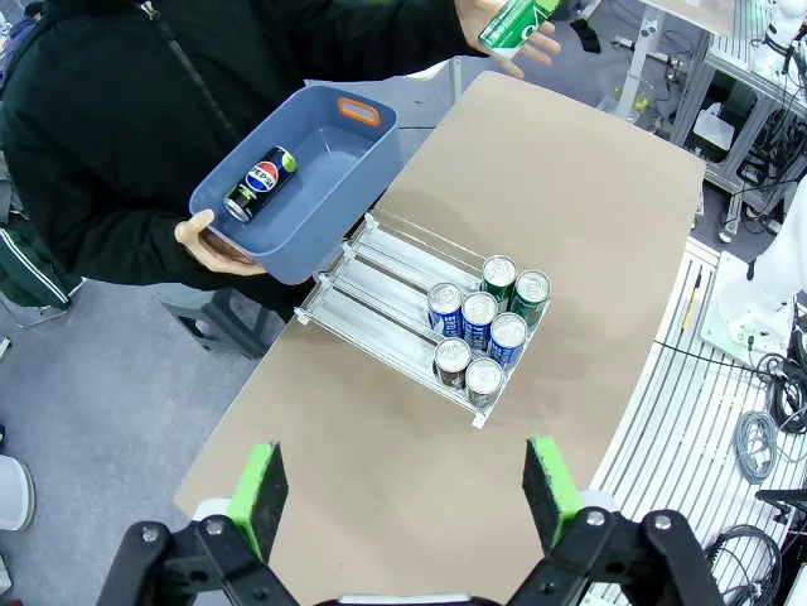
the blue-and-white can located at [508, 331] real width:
0.047 meters
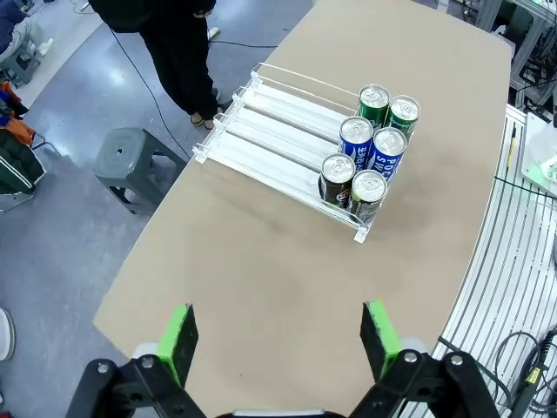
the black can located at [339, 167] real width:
0.047 meters
